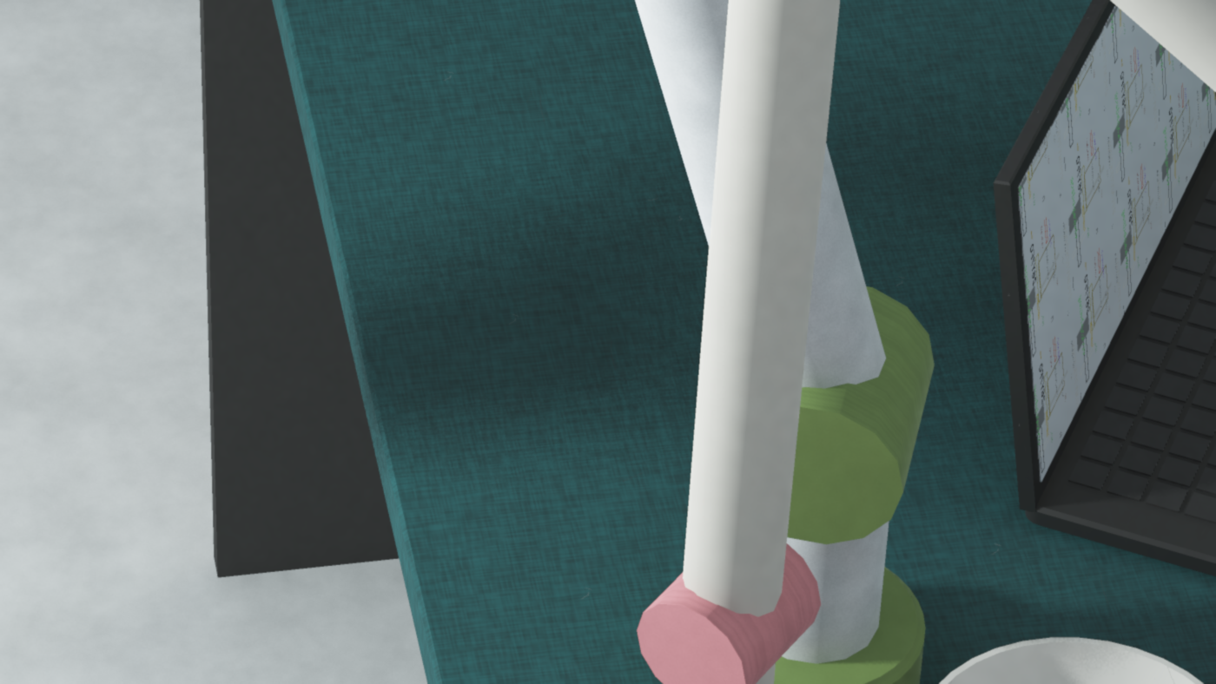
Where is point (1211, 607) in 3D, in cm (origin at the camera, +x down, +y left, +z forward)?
(12.3, -27.9, 228.1)

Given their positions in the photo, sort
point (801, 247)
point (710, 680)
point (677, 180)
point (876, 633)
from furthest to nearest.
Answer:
point (677, 180) → point (876, 633) → point (710, 680) → point (801, 247)

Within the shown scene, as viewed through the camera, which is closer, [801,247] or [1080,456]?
[801,247]

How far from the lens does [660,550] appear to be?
2.296 meters

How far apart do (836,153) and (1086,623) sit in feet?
1.165

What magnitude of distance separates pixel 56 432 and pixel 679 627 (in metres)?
1.429

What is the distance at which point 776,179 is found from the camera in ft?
6.027

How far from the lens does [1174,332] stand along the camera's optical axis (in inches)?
94.73

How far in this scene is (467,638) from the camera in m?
2.248

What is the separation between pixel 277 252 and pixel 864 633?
0.965 m

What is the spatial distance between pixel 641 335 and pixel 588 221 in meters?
0.090

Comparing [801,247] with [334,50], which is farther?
[334,50]

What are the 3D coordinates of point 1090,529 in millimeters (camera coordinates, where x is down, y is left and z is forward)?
(88, -226, 2305)

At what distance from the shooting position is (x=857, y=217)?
97.82 inches

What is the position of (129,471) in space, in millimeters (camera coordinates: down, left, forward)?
(88, 324, 3337)

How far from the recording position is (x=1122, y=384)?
7.798 feet

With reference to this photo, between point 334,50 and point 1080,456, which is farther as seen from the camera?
point 334,50

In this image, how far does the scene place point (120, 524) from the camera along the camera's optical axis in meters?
3.298

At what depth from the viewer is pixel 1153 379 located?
7.807 ft

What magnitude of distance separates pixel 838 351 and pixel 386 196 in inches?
18.11

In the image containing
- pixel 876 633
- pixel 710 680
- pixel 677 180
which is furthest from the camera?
pixel 677 180

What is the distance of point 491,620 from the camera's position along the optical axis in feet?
7.408

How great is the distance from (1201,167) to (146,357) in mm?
1117
